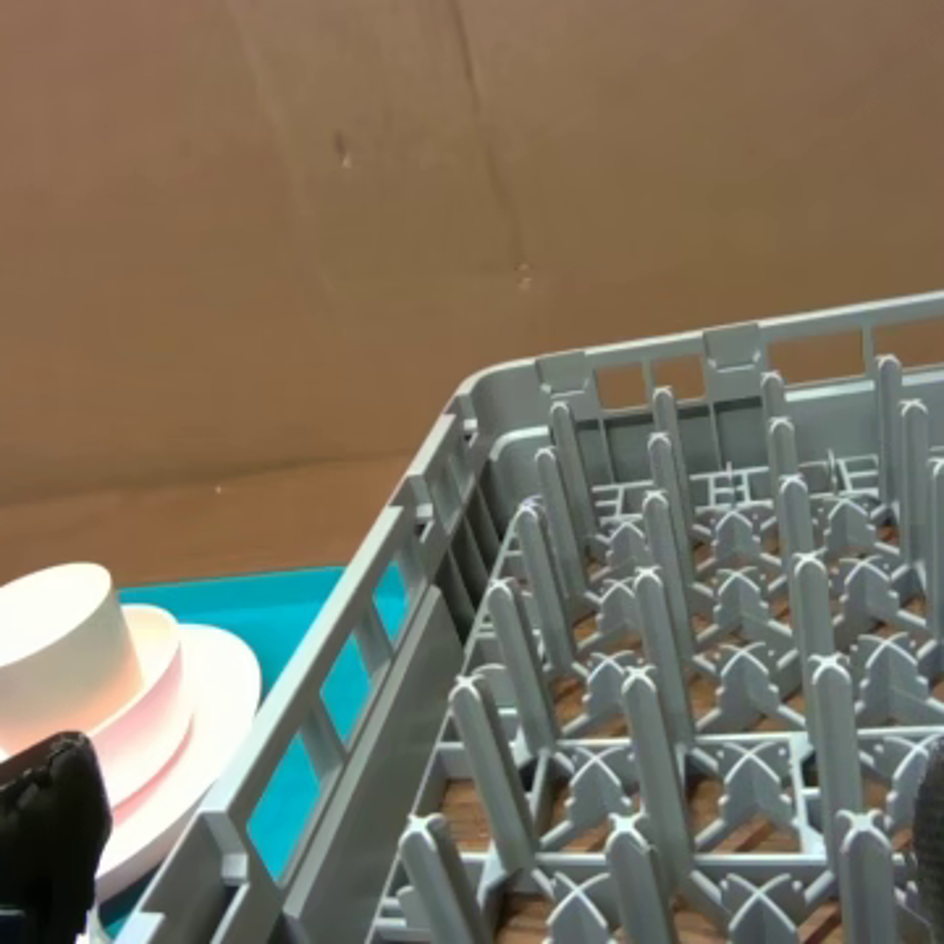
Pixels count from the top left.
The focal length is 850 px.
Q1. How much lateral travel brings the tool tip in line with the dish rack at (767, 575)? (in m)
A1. Maybe 0.12 meters right.

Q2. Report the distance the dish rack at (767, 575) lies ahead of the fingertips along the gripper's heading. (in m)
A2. Around 0.28 meters forward.

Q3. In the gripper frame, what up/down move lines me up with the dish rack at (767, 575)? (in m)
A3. The gripper should go 0.14 meters down.

